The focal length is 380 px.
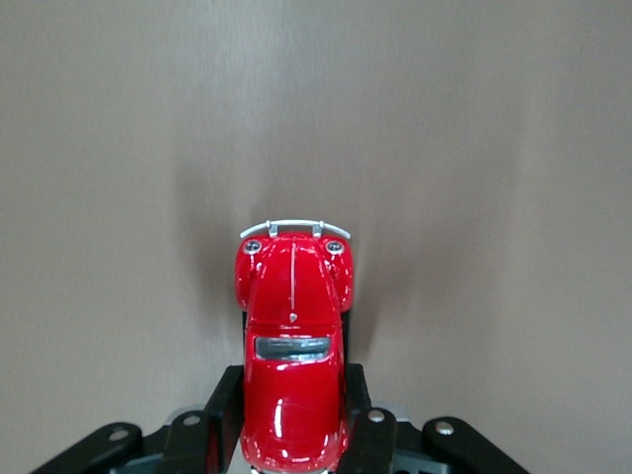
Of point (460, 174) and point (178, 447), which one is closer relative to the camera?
point (178, 447)

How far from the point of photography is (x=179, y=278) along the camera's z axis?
0.16m

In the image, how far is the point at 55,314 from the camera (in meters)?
0.16

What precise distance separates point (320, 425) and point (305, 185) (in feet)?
0.29

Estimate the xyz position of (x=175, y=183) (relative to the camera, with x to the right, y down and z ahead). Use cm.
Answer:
(-5.8, -2.3, 15.3)

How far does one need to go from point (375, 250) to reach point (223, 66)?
0.10m

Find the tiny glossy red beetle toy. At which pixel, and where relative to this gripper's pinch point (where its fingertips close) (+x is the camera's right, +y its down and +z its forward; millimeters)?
[293, 346], offset (2, -26, -32)

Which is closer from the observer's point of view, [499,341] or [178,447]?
[178,447]

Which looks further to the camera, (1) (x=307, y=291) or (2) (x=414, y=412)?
(2) (x=414, y=412)

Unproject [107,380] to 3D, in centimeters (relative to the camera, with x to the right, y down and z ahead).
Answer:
(-9.2, 6.1, 16.5)

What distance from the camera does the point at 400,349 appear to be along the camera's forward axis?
0.17 meters

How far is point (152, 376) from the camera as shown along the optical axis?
6.52 inches

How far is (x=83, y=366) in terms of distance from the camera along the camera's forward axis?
0.16 m

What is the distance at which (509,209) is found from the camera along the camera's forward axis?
161mm

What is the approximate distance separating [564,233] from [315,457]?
0.14 metres

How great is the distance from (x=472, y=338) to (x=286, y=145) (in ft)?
0.38

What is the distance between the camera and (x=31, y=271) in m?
0.16

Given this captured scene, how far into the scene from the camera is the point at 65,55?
0.14 m
